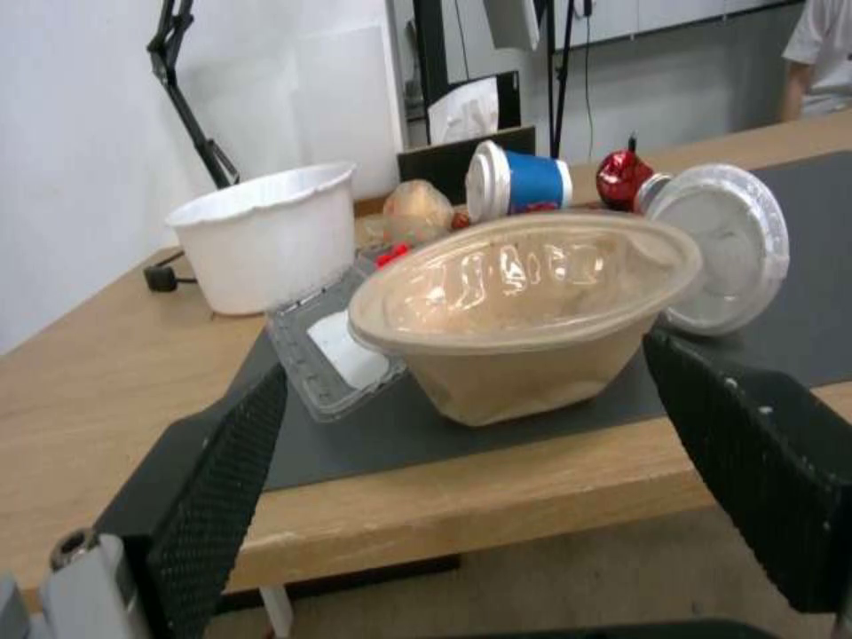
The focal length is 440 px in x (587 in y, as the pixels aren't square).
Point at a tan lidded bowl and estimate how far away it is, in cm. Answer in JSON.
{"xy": [524, 311], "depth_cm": 32.6}
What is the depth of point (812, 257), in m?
0.38
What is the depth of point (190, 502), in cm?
8.1
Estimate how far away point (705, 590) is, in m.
0.99
